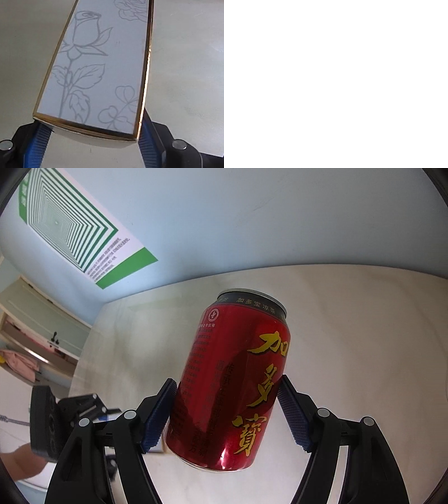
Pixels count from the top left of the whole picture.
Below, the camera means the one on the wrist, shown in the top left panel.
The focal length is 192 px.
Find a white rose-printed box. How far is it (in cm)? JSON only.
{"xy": [101, 56], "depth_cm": 9.2}
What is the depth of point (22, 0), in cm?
28.0
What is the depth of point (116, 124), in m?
0.078
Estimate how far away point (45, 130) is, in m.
0.097
